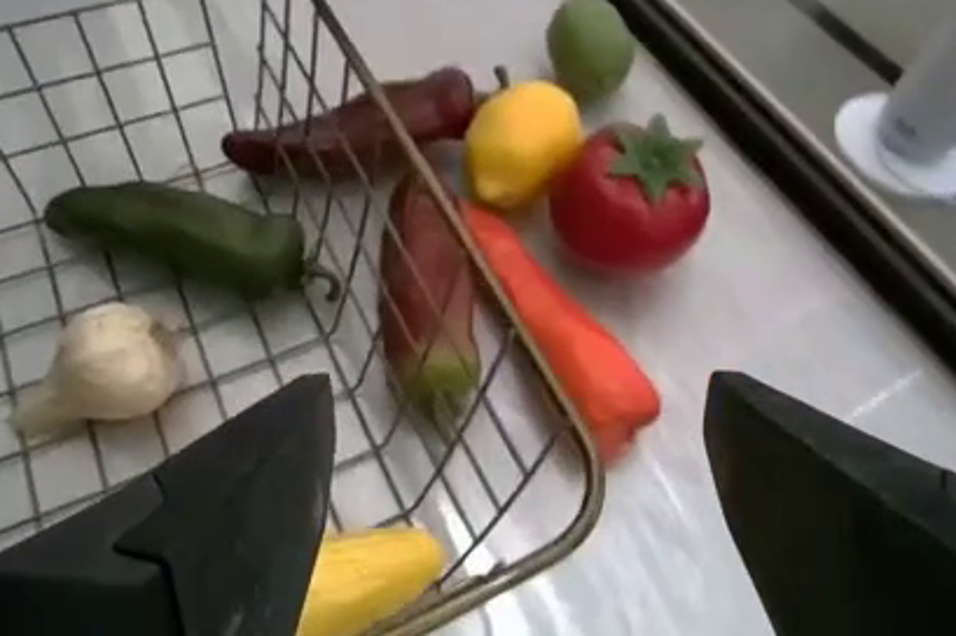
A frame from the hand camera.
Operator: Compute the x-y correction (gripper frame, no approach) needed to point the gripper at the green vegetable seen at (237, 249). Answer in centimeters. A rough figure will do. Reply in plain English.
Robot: The in-plane displacement from the gripper axis to the green vegetable seen at (237, 249) amounts to 10 cm left and 4 cm down.
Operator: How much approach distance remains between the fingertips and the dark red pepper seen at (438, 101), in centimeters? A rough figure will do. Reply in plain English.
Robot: The approach depth from the fingertips to the dark red pepper seen at (438, 101) is about 28 cm.
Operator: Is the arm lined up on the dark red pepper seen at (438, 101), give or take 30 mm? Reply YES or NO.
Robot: YES
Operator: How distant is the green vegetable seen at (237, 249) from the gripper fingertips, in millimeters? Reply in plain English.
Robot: The green vegetable seen at (237, 249) sits 235 mm from the gripper's fingertips.
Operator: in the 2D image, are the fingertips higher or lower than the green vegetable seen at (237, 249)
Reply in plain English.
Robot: The fingertips are lower in the 2D image.
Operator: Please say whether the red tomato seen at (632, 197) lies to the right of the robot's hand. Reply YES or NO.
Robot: YES
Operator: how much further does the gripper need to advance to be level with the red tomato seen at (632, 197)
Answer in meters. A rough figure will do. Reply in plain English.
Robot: Projected onto the approach axis, the distance from the fingertips to the red tomato seen at (632, 197) comes to 0.21 m.
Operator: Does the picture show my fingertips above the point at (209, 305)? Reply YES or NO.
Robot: NO.
